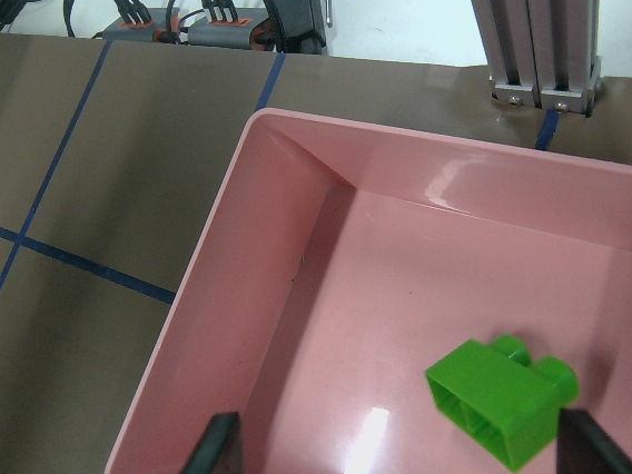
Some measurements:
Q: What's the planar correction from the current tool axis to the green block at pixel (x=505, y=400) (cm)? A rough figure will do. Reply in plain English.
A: Shift 6 cm right and 4 cm down.
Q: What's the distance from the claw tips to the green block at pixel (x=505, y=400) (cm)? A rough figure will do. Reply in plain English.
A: roughly 13 cm
